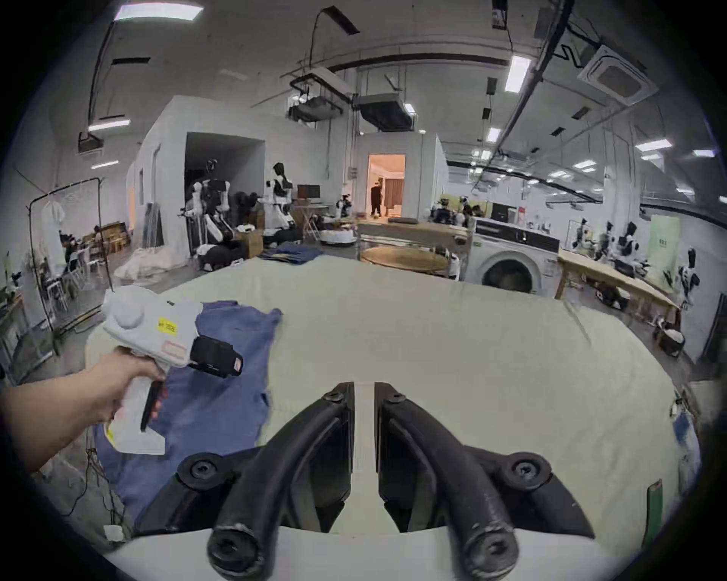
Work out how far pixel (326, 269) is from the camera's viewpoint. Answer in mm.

898 mm

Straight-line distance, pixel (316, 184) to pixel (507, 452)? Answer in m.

6.308 m

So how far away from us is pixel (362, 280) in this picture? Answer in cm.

81.8 cm

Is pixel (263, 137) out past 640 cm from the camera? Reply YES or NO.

NO

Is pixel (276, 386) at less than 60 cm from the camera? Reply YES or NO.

YES

